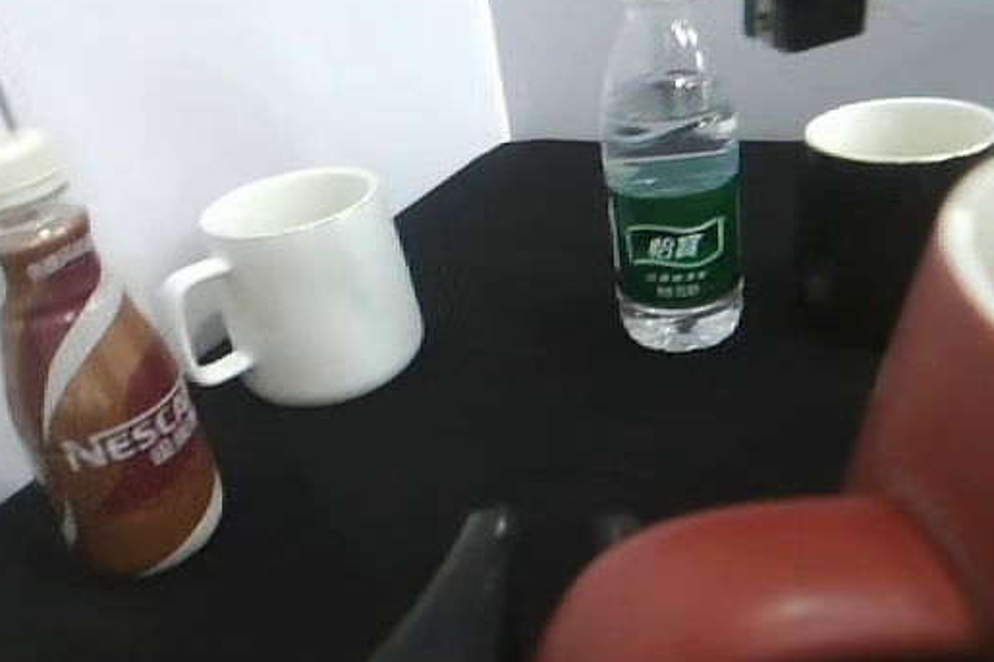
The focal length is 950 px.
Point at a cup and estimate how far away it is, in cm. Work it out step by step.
Location: (305, 263)
Opposite edges: (171, 329), (404, 260)
Size in the image = √((404 - 171)² + (329 - 260)²) = 243 px
Physical size ≈ 11.0 cm
Distance = focal length × physical size / size in the image = 950 × 11.0 / 243 = 43.0 cm
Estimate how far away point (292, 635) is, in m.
0.315
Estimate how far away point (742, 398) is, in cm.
40.3
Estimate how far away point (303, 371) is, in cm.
43.7
